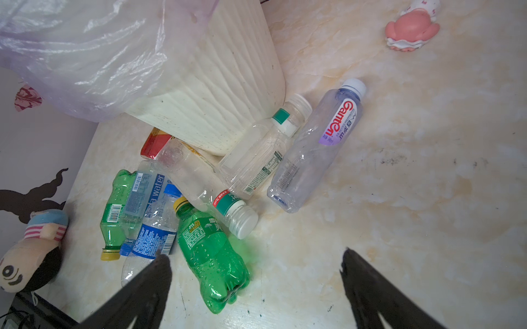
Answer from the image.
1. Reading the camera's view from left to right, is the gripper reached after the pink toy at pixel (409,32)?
No
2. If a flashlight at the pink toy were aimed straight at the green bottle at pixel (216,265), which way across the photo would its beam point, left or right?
Left
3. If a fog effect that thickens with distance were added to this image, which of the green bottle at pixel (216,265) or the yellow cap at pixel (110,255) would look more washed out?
The yellow cap
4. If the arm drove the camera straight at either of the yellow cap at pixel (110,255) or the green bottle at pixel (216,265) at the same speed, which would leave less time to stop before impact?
The green bottle
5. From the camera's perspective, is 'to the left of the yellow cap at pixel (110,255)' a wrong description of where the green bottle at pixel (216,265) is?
Yes
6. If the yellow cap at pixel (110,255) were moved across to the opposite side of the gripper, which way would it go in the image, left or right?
Right
